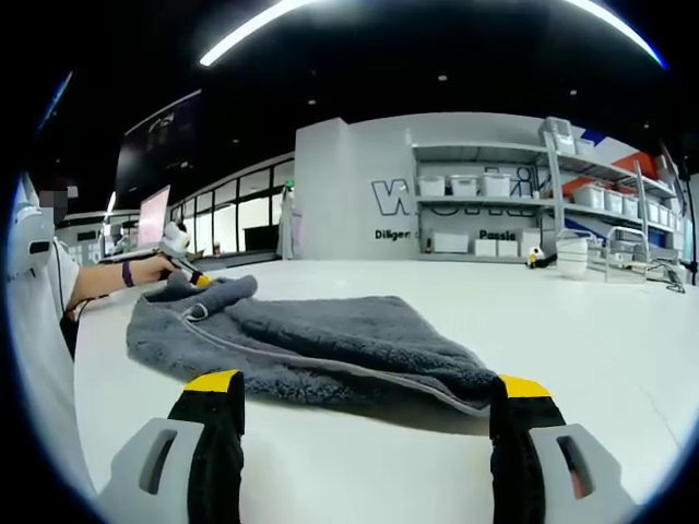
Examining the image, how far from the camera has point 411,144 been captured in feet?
6.44

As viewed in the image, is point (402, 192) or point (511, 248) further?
point (402, 192)

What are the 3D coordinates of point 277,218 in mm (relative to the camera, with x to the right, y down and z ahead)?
(-1520, -1011, 3938)

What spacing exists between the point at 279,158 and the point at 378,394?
14.884 ft

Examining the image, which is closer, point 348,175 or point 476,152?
point 476,152

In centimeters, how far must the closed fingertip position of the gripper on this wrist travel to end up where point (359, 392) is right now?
2.8

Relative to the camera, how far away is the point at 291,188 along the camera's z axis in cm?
371.8

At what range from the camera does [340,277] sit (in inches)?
25.77

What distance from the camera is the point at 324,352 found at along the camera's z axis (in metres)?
0.18

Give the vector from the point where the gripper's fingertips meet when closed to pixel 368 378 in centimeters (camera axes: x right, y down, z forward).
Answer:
(-0.7, 1.4, 1.6)

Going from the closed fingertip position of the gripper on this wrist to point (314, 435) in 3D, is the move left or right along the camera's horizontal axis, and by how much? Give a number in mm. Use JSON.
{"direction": "left", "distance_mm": 38}

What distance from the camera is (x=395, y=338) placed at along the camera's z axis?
215 millimetres

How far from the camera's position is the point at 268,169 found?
3903mm

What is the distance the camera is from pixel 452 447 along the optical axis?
8.9cm

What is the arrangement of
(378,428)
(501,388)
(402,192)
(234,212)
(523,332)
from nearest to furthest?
(501,388), (378,428), (523,332), (402,192), (234,212)

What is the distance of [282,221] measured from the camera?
277.4 centimetres

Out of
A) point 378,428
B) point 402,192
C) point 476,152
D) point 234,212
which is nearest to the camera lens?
point 378,428

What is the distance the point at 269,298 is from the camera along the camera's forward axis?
1.365 ft

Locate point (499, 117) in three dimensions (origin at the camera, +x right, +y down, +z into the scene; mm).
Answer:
(1763, -2010, 2055)

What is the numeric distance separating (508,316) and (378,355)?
229 mm

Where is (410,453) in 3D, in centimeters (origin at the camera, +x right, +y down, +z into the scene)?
(2.4, 9.1, 8.9)

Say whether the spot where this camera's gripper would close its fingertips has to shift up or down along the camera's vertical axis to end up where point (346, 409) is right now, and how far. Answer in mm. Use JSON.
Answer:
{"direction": "down", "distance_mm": 31}

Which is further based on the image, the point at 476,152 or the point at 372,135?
the point at 372,135

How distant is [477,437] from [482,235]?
2718 millimetres

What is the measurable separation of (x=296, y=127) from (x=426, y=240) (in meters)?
2.51

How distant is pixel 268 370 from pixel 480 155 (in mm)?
2708

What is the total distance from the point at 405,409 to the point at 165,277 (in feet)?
1.87
